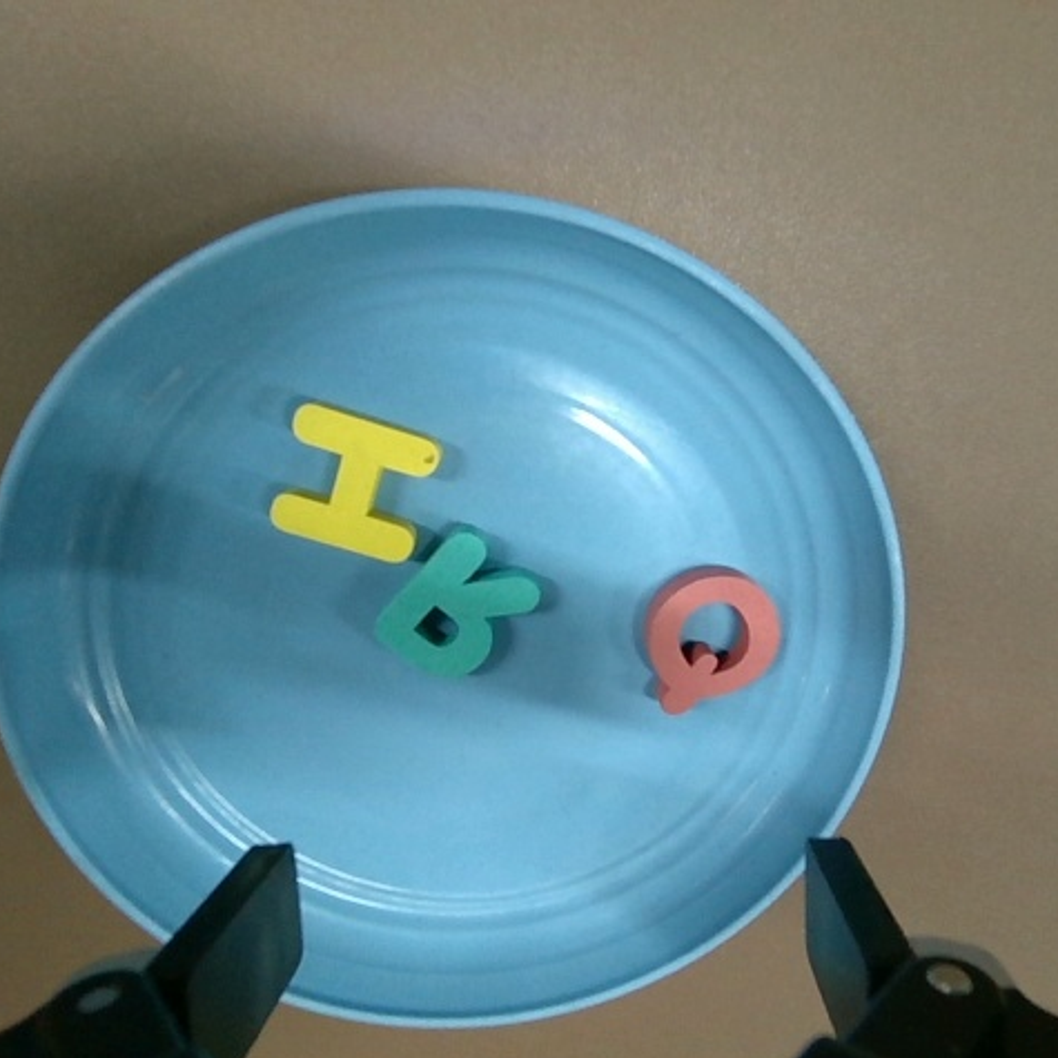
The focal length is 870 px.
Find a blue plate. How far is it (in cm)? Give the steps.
Location: (629, 332)
Opposite edges: (38, 403), (847, 808)
Span in the image = √((847 - 38)² + (808 - 403)²) = 905 px
True span ≈ 19.4 cm
Distance from the camera = focal length × true span / span in the image = 870 × 19.4 / 905 = 18.6 cm
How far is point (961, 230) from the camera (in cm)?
19.8
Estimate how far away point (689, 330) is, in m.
0.182
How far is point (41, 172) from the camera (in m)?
0.172
